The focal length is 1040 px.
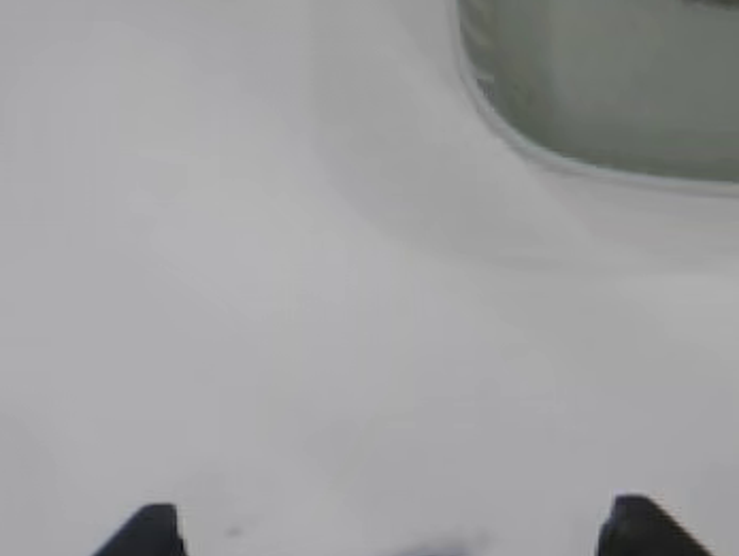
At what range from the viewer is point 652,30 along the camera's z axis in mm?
313

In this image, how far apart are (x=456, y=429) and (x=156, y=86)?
0.141m

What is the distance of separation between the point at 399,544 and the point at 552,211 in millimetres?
113

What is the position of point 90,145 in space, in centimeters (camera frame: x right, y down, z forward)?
(-8.7, -4.1, 33.0)

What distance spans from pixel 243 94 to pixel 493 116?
0.387ft

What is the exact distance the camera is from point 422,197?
321 mm

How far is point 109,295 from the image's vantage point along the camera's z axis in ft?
1.079

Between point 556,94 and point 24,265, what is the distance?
17.3 cm

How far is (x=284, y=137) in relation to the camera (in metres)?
0.325

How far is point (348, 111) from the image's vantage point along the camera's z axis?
0.323 m

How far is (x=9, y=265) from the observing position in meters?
0.331

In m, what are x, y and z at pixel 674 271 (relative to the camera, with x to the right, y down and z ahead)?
(0.092, -0.002, 0.315)

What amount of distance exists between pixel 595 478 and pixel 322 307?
99mm

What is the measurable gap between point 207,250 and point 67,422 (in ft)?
0.230

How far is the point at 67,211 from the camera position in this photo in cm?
33.0

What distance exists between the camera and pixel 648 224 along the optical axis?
316mm

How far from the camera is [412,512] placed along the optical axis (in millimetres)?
321

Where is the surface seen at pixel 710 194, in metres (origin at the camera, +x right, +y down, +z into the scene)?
(0.103, -0.025, 0.315)
